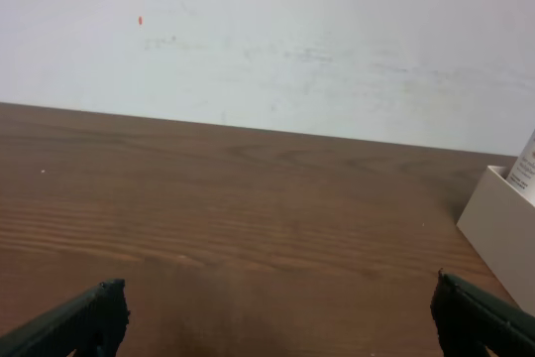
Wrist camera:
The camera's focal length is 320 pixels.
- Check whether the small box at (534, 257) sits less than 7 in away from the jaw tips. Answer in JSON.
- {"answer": false}
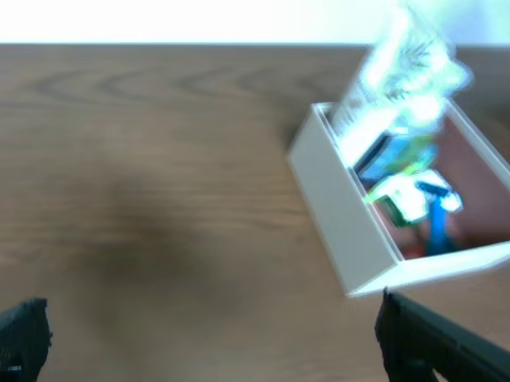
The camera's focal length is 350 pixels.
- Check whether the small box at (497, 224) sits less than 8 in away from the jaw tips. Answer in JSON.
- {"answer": false}
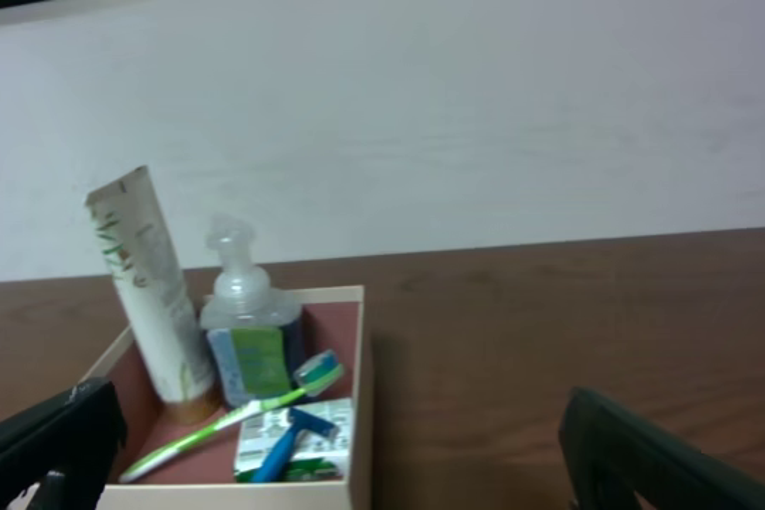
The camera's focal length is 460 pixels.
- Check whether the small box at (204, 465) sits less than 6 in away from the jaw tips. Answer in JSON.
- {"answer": false}
